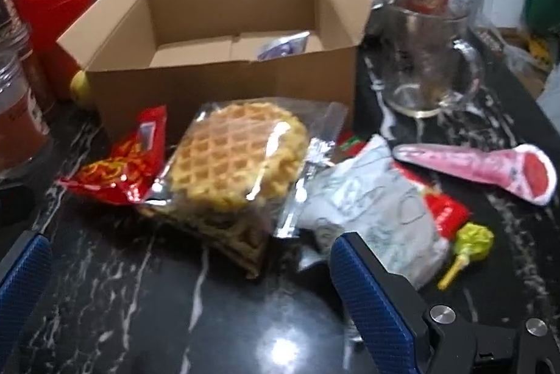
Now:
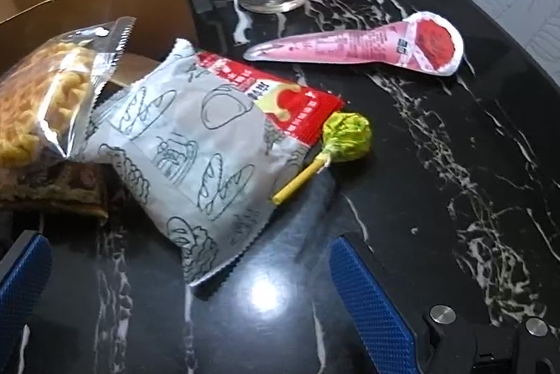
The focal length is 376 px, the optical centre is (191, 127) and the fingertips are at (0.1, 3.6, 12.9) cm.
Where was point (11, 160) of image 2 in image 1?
[210, 204]
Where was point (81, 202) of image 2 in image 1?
[241, 254]
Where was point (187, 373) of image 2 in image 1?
out of view
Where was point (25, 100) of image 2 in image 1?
[239, 157]
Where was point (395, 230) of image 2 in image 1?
[493, 317]
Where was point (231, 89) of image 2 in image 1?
[415, 193]
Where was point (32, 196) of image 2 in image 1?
[200, 230]
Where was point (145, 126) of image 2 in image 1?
[361, 212]
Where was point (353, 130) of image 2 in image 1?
[483, 240]
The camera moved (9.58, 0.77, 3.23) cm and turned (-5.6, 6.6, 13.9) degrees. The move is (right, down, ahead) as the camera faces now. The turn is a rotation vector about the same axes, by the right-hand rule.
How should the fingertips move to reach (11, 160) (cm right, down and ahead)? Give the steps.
Match in image 1: (210, 204)
Lens distortion: too large to triangulate
Estimated depth ~ 17.8 cm
Right of the camera ~ -9.3 cm
Down from the camera ~ 1.7 cm
Offset = (right, down, depth) - fingertips = (-9.3, 1.7, 17.8) - (0.1, 3.6, 12.9) = (-9.4, -1.9, 4.9) cm
Between the fingers? no
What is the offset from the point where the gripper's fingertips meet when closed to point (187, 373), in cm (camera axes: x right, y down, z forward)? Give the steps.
Match in image 1: out of view, so can't triangulate
Estimated depth ~ 13.7 cm
Right of the camera ~ -0.2 cm
Down from the camera ~ 10.6 cm
Offset = (right, down, depth) - fingertips = (-0.2, 10.6, 13.7) - (0.1, 3.6, 12.9) = (-0.3, 7.0, 0.8) cm
Between the fingers? no
